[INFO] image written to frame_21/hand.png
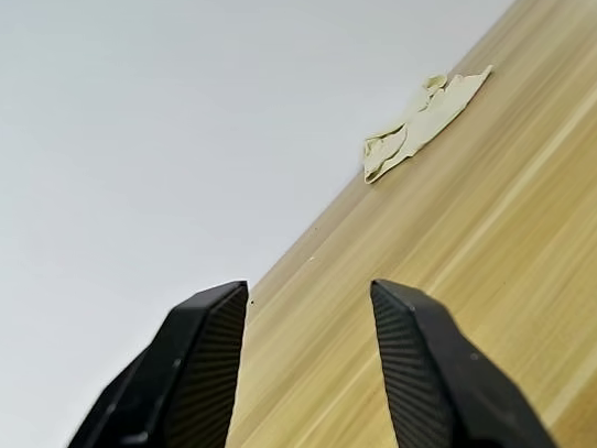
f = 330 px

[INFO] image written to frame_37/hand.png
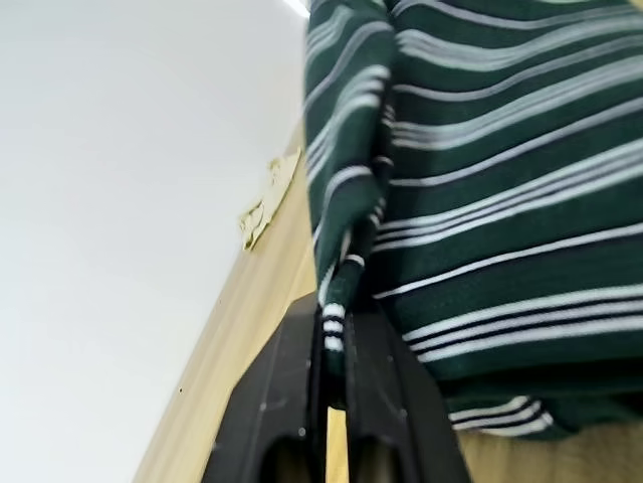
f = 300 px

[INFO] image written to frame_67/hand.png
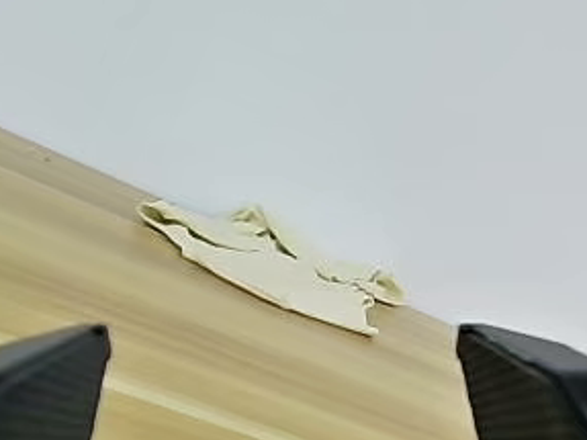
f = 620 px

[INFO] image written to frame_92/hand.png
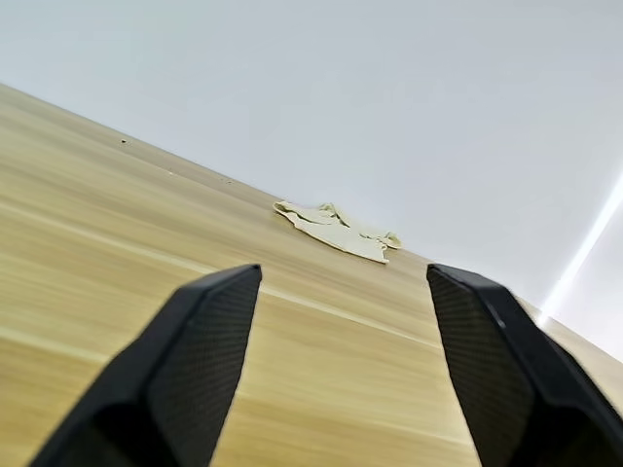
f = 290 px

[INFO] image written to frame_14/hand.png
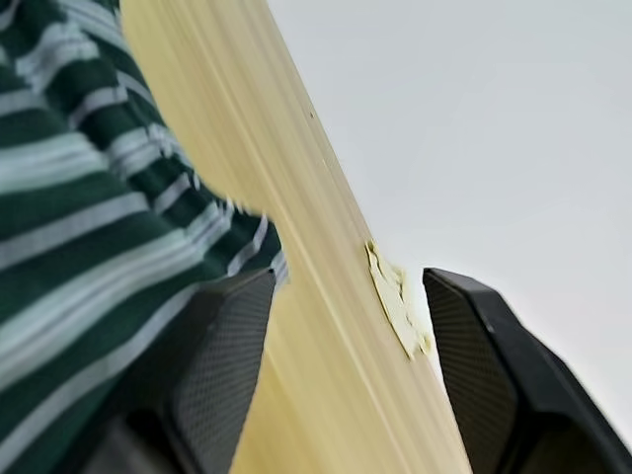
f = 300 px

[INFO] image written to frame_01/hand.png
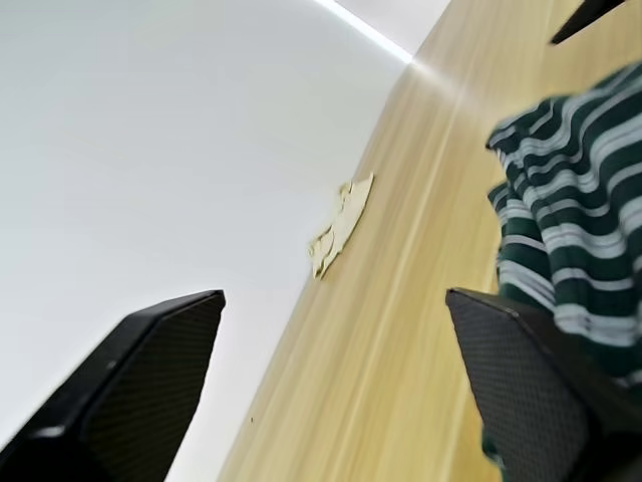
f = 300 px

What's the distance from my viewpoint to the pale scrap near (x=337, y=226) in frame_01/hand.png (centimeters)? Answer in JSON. {"answer_cm": 63.4}
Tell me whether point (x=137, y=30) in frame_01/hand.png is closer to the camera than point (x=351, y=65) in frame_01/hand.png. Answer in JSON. {"answer": true}
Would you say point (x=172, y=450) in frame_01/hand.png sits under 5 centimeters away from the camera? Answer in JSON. {"answer": false}
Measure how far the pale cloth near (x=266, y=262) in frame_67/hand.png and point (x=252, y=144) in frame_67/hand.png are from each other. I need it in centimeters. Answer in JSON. {"answer_cm": 12.4}
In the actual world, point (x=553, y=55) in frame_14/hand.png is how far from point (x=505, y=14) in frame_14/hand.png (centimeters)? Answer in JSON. {"answer_cm": 10.5}
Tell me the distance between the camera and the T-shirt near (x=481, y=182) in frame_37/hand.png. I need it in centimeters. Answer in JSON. {"answer_cm": 9.4}
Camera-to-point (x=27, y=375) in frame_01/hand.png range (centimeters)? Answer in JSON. {"answer_cm": 45.6}
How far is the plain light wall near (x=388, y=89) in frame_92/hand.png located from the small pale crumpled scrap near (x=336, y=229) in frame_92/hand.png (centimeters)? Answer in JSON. {"answer_cm": 27.9}
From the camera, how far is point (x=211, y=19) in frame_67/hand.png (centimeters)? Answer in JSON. {"answer_cm": 57.3}
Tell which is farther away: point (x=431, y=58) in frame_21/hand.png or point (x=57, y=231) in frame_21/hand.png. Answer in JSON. {"answer": "point (x=431, y=58) in frame_21/hand.png"}
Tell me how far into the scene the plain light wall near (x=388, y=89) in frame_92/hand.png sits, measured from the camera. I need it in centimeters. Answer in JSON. {"answer_cm": 55.2}
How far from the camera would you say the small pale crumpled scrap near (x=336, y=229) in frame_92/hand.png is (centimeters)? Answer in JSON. {"answer_cm": 55.1}
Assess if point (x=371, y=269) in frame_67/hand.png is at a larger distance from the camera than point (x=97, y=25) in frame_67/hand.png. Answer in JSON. {"answer": true}
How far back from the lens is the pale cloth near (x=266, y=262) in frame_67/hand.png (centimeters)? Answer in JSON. {"answer_cm": 56.1}
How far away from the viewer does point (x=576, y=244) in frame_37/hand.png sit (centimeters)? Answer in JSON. {"answer_cm": 7.2}
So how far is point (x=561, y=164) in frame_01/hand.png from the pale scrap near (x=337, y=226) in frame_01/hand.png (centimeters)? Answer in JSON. {"answer_cm": 47.4}
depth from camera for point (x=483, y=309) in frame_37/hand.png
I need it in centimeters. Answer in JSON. {"answer_cm": 7.9}
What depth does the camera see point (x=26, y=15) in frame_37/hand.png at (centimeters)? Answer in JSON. {"answer_cm": 50.0}
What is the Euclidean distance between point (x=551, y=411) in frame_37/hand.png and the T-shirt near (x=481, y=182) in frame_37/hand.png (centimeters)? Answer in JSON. {"answer_cm": 6.6}
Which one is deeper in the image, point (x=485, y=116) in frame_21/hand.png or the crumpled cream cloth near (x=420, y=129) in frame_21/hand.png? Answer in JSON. {"answer": "crumpled cream cloth near (x=420, y=129) in frame_21/hand.png"}
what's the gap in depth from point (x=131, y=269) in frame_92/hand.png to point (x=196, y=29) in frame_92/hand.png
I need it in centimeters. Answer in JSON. {"answer_cm": 27.2}
